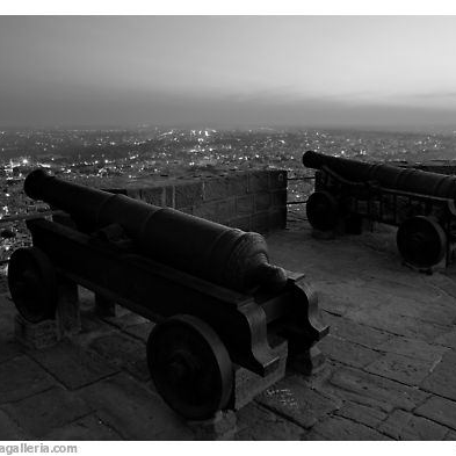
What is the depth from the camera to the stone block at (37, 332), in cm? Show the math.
Edge pixels: (14, 329), (61, 337)
Real size across the view ≈ 37.0 cm
Size in the image = √((61 - 14)² + (337 - 329)²) = 48 px
Focal length ≈ 470 px
Depth = focal length × real size / size in the image = 470 × 37.0 / 48 = 362.3 cm
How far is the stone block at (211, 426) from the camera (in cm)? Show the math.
Edge pixels: (188, 425), (236, 420)
Real size across the view ≈ 26.5 cm
Size in the image = √((236 - 188)² + (425 - 420)²) = 48 px
Depth = focal length × real size / size in the image = 470 × 26.5 / 48 = 259.5 cm
